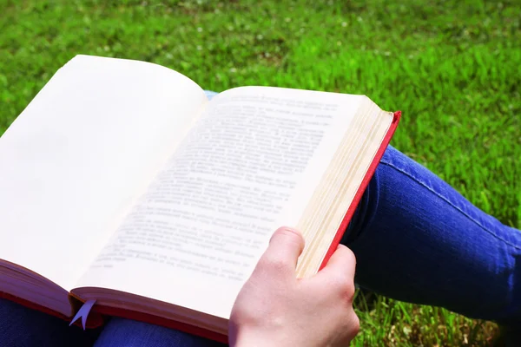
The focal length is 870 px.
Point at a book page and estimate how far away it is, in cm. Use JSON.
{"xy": [223, 196], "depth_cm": 57.5}
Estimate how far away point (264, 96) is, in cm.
64.6
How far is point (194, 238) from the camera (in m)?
0.555
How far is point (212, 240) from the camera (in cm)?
54.9
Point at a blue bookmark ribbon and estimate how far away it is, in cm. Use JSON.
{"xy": [83, 312], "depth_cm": 56.5}
